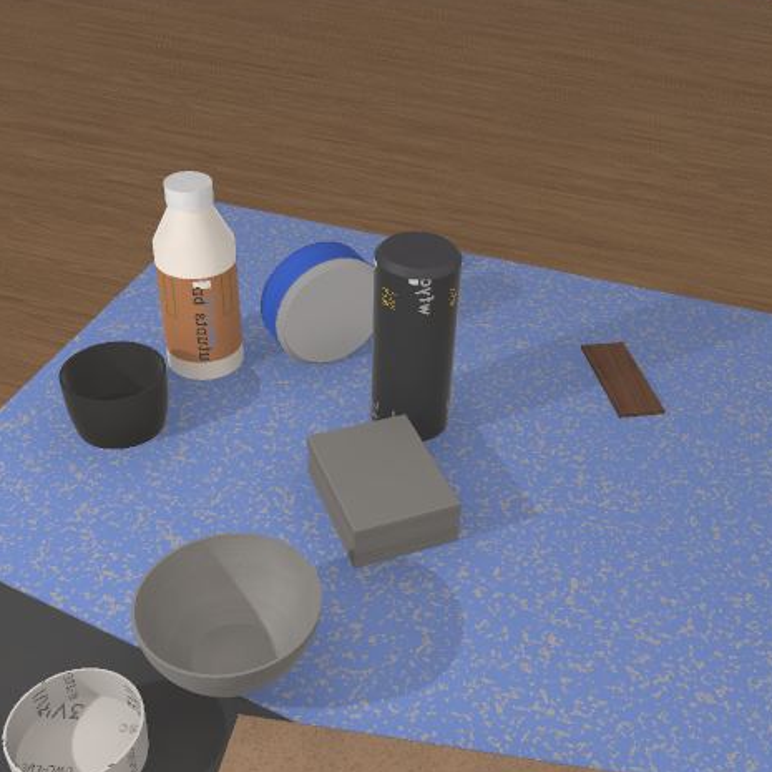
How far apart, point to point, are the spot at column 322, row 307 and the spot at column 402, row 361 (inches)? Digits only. 4.0
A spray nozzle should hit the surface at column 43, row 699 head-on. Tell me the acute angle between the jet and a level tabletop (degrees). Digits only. 2
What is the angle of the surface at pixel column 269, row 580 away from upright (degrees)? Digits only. 29
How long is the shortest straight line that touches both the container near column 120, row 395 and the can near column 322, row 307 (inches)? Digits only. 3.1
